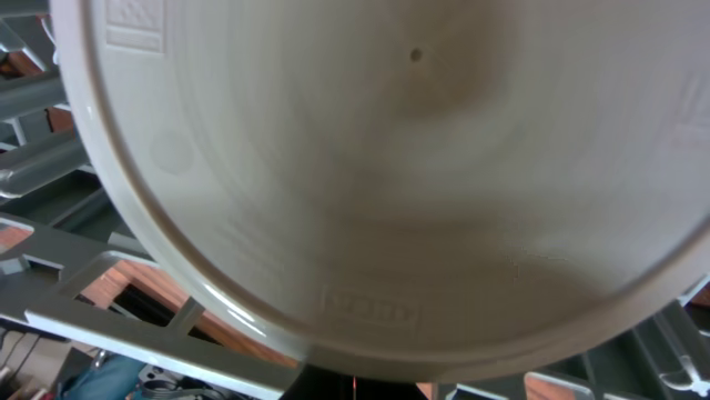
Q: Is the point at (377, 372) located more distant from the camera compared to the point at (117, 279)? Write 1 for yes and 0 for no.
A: 0
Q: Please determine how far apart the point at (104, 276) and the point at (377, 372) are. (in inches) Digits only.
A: 11.8
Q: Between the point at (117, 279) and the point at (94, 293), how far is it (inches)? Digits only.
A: 1.4
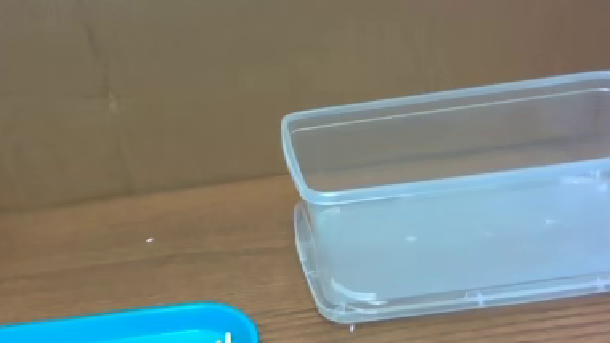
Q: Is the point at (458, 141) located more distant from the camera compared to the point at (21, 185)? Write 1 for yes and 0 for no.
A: 0
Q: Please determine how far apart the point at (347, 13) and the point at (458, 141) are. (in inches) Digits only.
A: 7.0
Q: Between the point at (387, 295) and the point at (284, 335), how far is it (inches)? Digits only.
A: 3.2
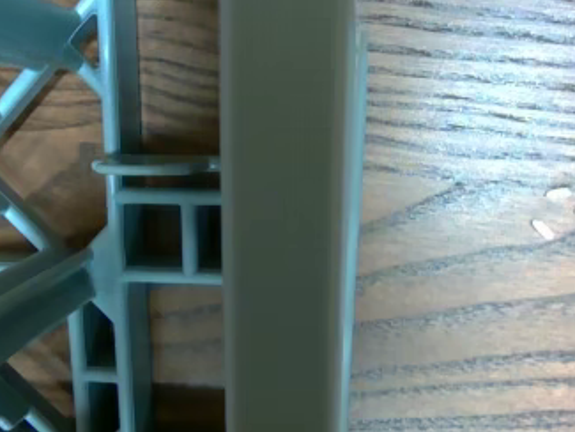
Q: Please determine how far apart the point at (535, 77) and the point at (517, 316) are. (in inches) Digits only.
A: 2.4
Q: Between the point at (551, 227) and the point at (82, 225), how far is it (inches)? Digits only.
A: 4.8
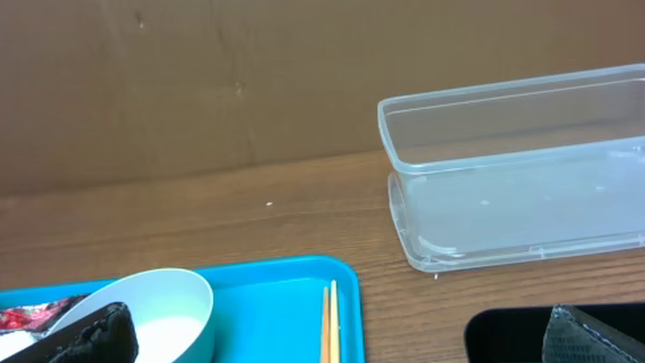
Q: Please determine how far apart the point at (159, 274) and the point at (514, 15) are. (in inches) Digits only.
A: 20.0
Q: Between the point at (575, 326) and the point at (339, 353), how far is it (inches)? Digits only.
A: 9.9
